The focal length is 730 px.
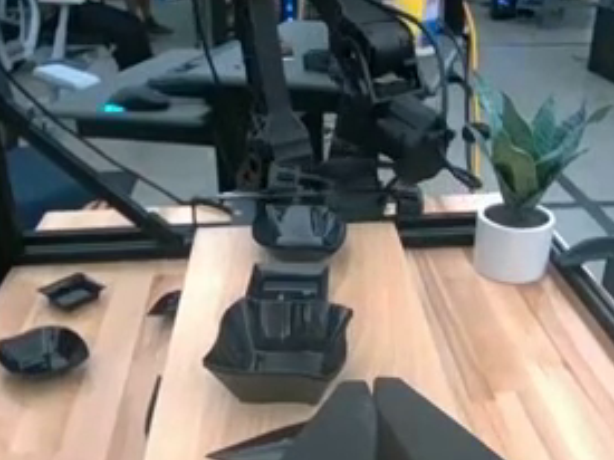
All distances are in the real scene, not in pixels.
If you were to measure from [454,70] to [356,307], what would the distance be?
108.9cm

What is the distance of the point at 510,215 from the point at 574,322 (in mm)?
165

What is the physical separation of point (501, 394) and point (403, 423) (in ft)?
2.161

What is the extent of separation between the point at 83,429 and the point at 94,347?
13.9cm

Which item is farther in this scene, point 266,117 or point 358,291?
point 266,117

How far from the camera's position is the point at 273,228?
0.654m

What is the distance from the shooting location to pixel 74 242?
1.001 metres

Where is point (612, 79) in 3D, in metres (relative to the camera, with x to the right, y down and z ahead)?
(2.105, -1.028, 5.052)

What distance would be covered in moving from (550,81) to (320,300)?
4904 mm

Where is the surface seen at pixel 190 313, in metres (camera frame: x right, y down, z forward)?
(-0.092, 0.067, 0.569)

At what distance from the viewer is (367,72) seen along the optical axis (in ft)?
2.451

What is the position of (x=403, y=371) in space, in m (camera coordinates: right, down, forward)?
(0.067, 0.099, 0.497)

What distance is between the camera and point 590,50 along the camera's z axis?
209.73 inches

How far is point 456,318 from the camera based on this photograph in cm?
83.7

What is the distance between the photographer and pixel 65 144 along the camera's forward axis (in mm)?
935

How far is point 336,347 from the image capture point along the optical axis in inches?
18.21

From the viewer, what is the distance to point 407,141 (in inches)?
29.20

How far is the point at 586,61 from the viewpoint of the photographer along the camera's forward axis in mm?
5522

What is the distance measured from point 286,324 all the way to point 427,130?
1.086 feet

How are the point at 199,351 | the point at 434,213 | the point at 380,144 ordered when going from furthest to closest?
the point at 434,213 > the point at 380,144 > the point at 199,351

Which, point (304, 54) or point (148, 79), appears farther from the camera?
point (148, 79)

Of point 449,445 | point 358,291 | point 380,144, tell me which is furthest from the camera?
point 380,144

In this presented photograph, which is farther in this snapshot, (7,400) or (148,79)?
(148,79)
